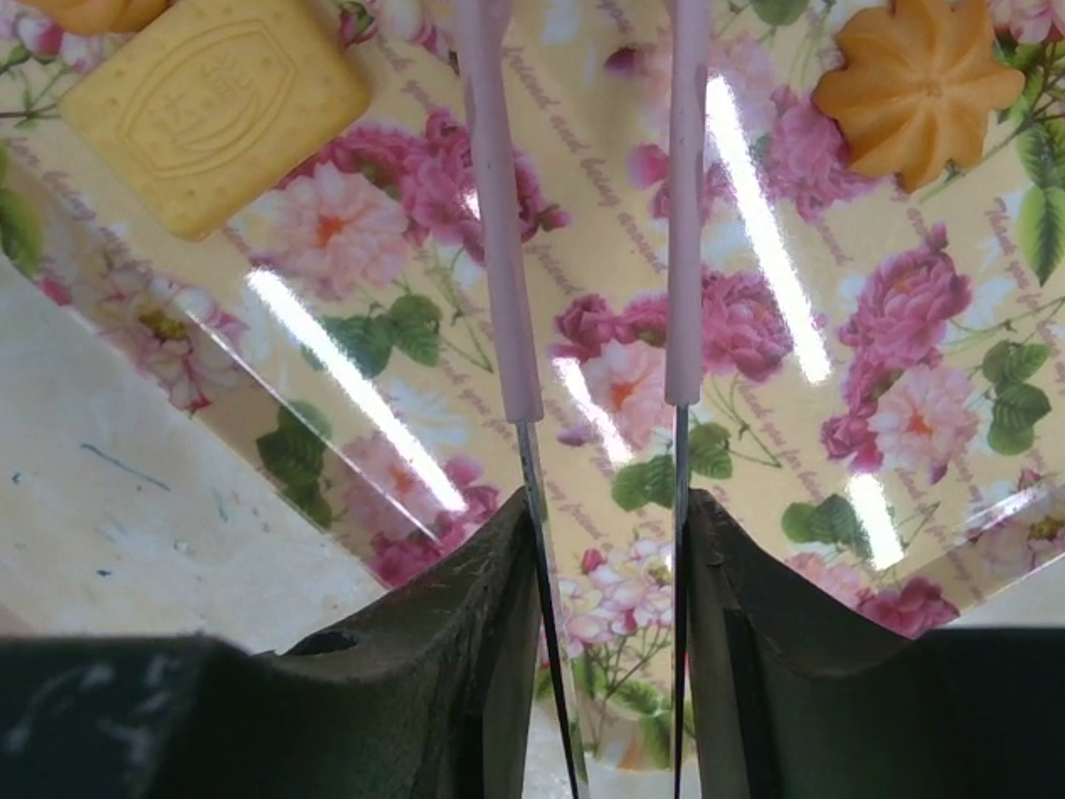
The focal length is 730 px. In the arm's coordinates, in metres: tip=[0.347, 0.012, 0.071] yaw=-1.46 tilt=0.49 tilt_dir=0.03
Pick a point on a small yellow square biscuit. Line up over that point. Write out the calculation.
Small yellow square biscuit: at (222, 96)
Going straight down, the gripper lands at: (612, 410)
Offset right in the picture: about -0.080 m
Offset up in the picture: about 0.076 m
Picture right, in the arm's axes = (cos(yaw), sin(yaw)) = (cos(-1.46), sin(-1.46)) = (0.111, -0.994)
Picture up, in the arm's axes = (-sin(yaw), cos(yaw)) = (0.994, 0.111)
Move = offset right * picture right + offset up * picture up = -0.080 * (0.111, -0.994) + 0.076 * (0.994, 0.111) = (0.067, 0.088) m
Goal = tip + move = (0.347, 0.012) + (0.067, 0.088) = (0.414, 0.100) m
Distance to move = sqrt(0.067^2 + 0.088^2) = 0.111 m
Already lined up (within 0.02 m)? 0.111 >= 0.02, so no
